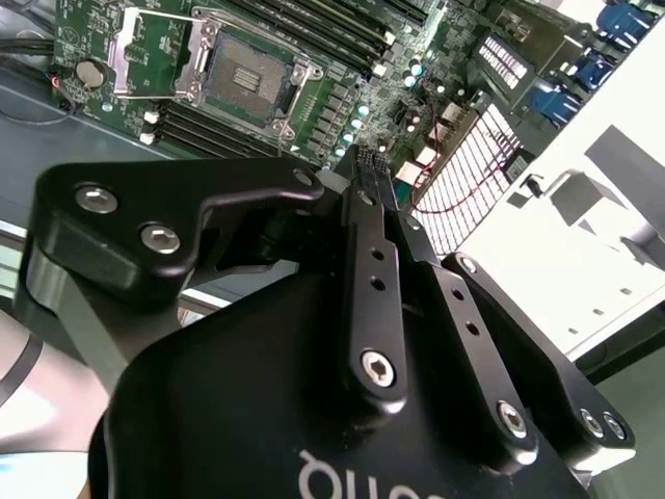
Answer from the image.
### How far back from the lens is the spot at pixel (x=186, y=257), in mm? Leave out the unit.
73

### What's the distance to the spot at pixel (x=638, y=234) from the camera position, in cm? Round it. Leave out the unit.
41

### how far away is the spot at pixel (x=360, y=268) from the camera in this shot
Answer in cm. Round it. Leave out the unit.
9

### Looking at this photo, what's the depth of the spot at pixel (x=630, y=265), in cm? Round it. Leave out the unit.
44

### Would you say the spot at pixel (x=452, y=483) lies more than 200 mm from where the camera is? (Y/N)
N

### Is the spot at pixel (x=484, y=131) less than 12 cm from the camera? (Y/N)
N

